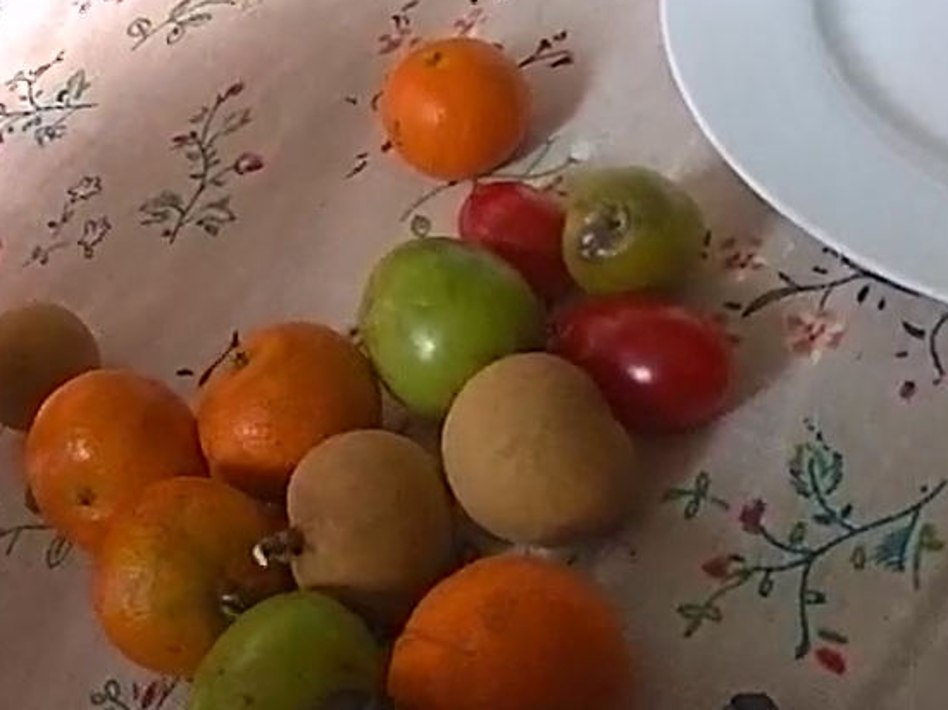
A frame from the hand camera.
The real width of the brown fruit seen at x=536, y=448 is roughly 1.0 inches.
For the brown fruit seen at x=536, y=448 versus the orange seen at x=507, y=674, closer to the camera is the orange.
